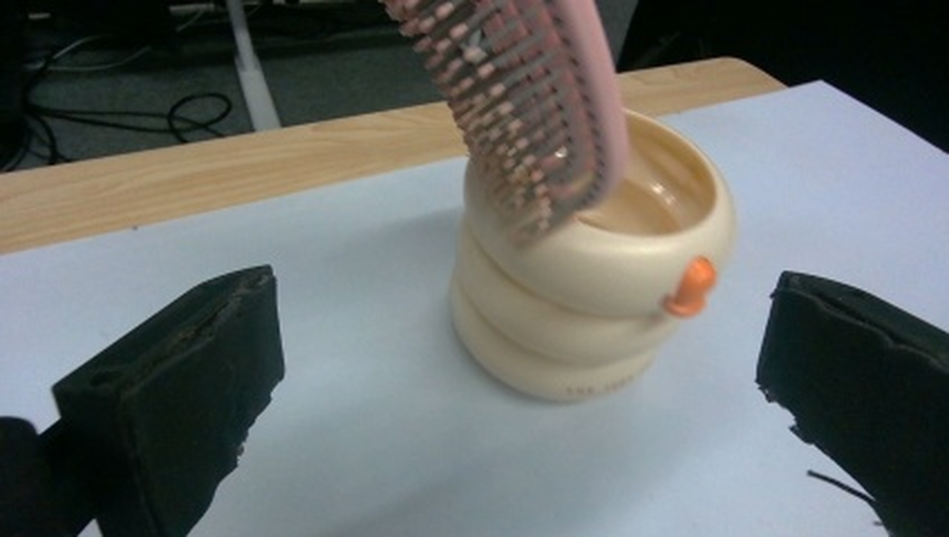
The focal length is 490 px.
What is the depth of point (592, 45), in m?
0.100
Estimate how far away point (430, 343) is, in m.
0.232
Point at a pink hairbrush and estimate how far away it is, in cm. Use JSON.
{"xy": [515, 52], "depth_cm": 10.5}
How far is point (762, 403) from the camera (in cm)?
23.2
